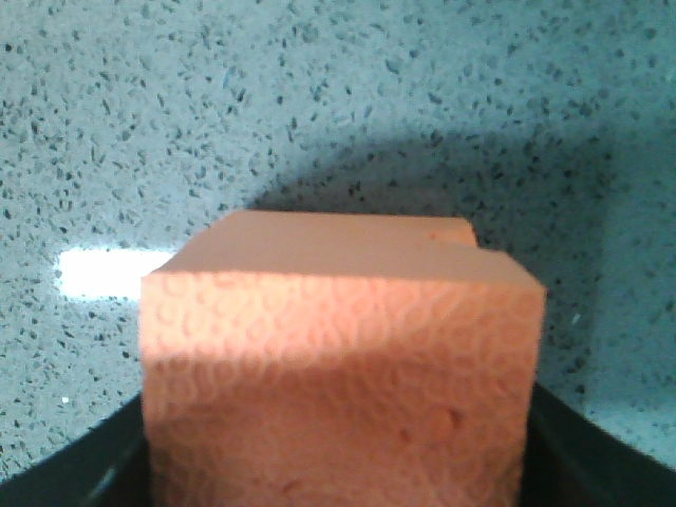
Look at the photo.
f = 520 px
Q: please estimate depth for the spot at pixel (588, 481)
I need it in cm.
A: 6.3 centimetres, roughly.
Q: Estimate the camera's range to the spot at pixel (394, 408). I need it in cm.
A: The spot at pixel (394, 408) sits about 7.9 centimetres away.
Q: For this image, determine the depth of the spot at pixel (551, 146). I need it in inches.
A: I'd say 5.1 inches.
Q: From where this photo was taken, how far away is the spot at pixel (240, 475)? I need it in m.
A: Depth: 0.074 metres.
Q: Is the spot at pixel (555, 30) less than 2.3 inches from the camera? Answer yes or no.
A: No
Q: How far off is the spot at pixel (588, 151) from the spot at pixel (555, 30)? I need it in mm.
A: Looks like 30 millimetres.
